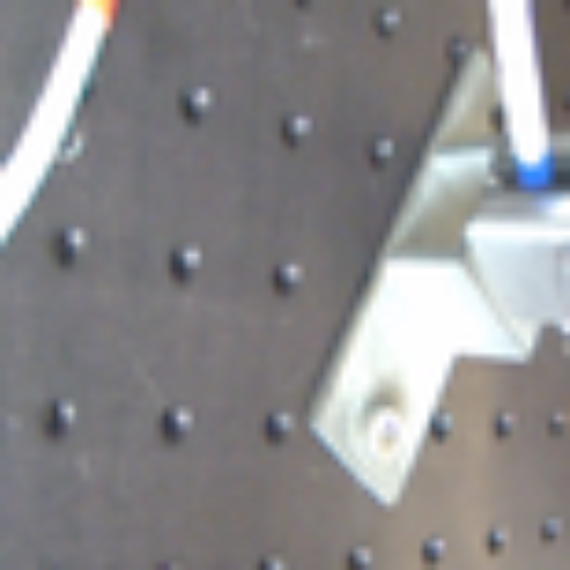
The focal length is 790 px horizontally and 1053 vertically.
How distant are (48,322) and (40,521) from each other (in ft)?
0.09

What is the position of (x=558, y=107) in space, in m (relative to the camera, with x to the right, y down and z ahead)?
(0.082, -0.040, 0.223)

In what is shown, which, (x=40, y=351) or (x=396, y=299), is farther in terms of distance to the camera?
(x=396, y=299)

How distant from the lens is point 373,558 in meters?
0.18

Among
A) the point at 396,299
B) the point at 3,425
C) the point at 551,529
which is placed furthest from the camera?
the point at 551,529

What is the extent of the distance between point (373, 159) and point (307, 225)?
2.7 cm

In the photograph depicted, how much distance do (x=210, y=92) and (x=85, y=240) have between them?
0.04 meters

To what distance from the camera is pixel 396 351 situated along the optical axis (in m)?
0.18

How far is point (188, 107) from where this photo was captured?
0.16 metres

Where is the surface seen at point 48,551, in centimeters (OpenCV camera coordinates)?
(-4.5, 3.8, 14.3)

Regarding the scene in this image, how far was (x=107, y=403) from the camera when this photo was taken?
15.0 centimetres

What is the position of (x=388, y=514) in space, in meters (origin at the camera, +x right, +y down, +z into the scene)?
(0.025, 0.042, 0.188)

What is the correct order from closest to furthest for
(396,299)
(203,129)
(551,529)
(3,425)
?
(3,425)
(203,129)
(396,299)
(551,529)

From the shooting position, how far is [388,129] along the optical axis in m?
0.19

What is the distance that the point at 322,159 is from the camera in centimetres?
17.6

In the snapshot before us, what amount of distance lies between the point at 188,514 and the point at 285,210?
5.3cm

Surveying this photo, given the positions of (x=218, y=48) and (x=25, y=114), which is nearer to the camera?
(x=25, y=114)

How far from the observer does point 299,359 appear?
17.4cm

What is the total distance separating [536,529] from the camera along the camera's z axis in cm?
21.9

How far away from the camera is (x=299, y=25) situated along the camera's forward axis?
6.80 inches

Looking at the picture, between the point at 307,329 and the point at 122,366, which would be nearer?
the point at 122,366

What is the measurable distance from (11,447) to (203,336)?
4.3 cm

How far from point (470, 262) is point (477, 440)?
0.184ft
